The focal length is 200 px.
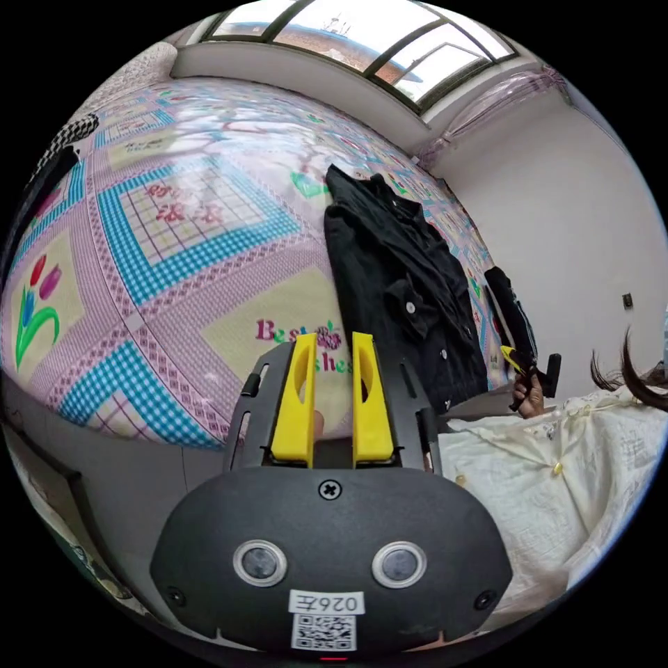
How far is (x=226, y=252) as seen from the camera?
215 millimetres

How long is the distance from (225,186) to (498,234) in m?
2.039

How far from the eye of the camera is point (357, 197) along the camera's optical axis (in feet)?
1.284

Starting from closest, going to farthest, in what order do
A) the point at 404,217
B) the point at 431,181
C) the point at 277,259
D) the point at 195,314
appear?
the point at 195,314 → the point at 277,259 → the point at 404,217 → the point at 431,181

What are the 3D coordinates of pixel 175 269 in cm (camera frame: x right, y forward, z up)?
(-18.8, 17.3, 8.2)

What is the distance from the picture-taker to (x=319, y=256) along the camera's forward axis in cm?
29.2

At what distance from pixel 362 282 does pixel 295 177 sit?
0.300 metres

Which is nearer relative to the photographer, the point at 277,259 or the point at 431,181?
the point at 277,259

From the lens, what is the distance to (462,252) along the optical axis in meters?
0.858

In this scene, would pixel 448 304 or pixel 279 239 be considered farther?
pixel 448 304

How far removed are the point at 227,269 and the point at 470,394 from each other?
583 millimetres

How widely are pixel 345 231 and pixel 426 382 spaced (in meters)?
0.302

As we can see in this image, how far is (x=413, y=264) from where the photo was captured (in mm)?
397

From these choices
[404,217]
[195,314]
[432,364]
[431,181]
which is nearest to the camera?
[195,314]

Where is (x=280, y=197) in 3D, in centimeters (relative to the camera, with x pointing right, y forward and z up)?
(-10.2, 29.2, 25.8)

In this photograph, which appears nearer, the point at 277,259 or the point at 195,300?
the point at 195,300

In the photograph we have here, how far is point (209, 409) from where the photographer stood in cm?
16.0

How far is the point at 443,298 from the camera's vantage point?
419 millimetres

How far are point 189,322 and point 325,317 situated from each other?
0.548ft

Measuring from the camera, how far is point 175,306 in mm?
167

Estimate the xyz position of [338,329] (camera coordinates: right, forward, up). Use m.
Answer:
(0.003, 0.270, 0.015)

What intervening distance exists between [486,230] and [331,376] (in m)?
2.074

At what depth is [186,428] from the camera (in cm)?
14.2
